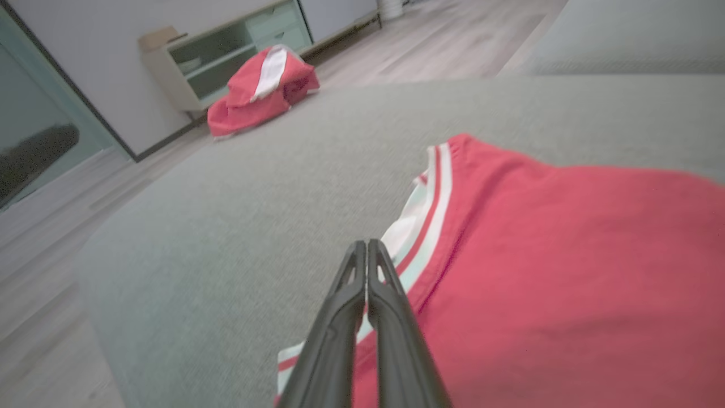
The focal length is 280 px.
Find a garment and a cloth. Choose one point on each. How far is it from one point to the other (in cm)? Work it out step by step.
Garment: pixel (559, 259), depth ≈ 10.6 cm
Cloth: pixel (270, 84), depth ≈ 42.5 cm
Offset across the image ≈ 32.0 cm
Depth offset = 42.5 - 10.6 = 31.9 cm
Total distance = sqrt(offset across the image^2 + depth offset^2) = sqrt(32.0^2 + 31.9^2) = 45.2 cm
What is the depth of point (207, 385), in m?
0.164
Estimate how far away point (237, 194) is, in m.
0.291
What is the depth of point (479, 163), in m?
0.161
